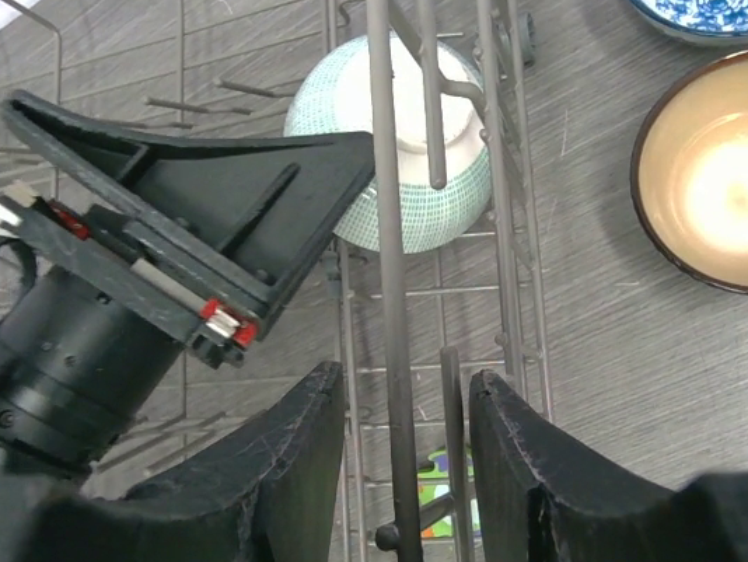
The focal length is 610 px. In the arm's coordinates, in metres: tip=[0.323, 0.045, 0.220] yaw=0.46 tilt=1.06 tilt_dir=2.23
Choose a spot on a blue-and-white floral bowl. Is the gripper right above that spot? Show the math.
Blue-and-white floral bowl: at (710, 3)
Spot straight below the gripper: (532, 392)
Gap right in the image ≈ 0.105 m
Gap up in the image ≈ 0.205 m
Image right, in the arm's axes = (cos(yaw), sin(yaw)) = (cos(0.46), sin(0.46)) = (0.896, 0.444)
Image up, in the arm's axes = (-sin(yaw), cos(yaw)) = (-0.444, 0.896)
Move = gap right * image right + gap up * image up = 0.105 * (0.896, 0.444) + 0.205 * (-0.444, 0.896) = (0.003, 0.230) m
New position = tip + move = (0.323, 0.045) + (0.003, 0.230) = (0.326, 0.275) m
Length of the move = sqrt(0.003^2 + 0.230^2) = 0.230 m
Lined up (within 0.02 m)? 0.230 >= 0.02, so no
